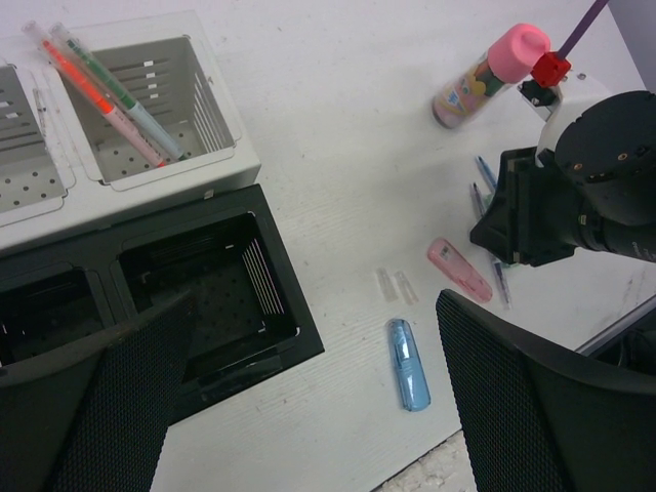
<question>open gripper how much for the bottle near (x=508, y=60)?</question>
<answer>about 0.036 m</answer>
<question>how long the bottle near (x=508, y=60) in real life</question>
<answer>about 0.127 m</answer>
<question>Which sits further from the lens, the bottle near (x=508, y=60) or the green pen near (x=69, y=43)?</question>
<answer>the bottle</answer>
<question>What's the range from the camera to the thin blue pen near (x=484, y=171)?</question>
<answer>about 0.460 m</answer>
